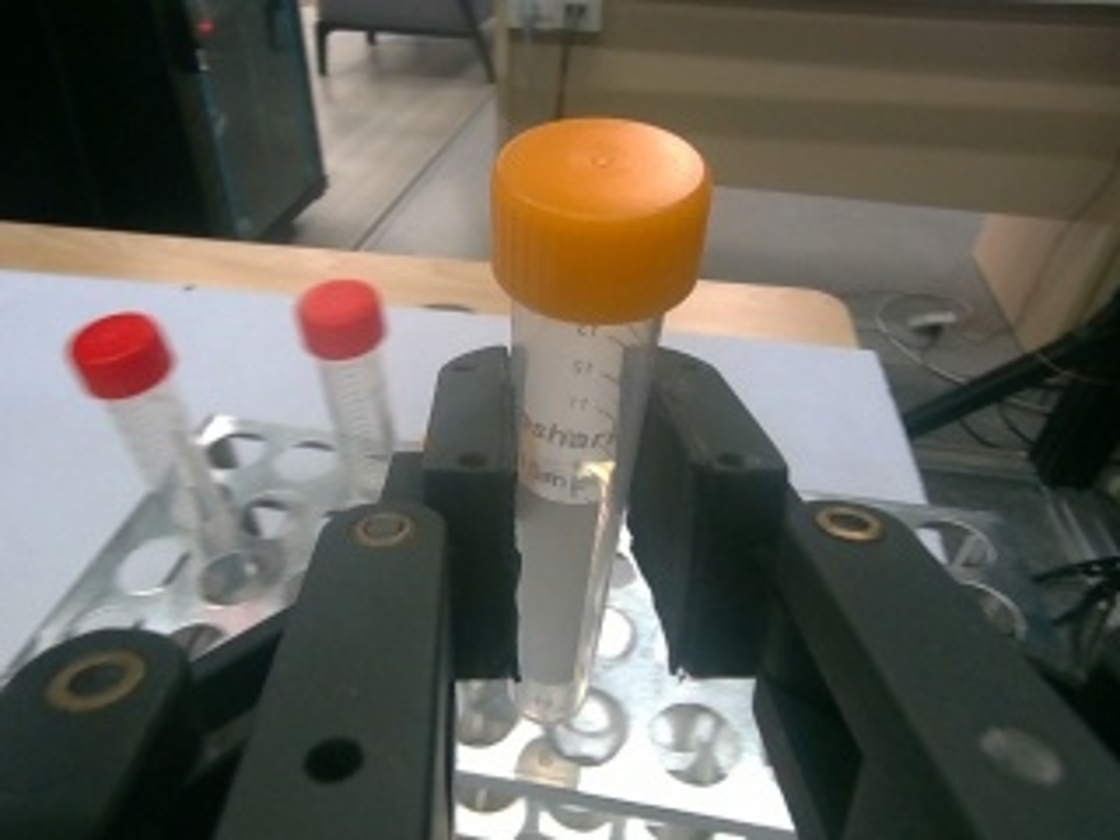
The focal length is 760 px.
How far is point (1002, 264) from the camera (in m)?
1.799
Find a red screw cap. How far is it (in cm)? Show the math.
Pixel: (117, 348)
Endpoints: (80, 376), (158, 337)
Apparent size = √((158 - 80)² + (376 - 337)²) = 87 px
Actual size ≈ 1.9 cm
Depth = focal length × actual size / apparent size = 760 × 1.9 / 87 = 16.6 cm
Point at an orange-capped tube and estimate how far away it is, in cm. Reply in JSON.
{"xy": [596, 180], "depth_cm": 6.6}
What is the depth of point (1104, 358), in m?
1.146
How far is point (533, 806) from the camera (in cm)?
16.0
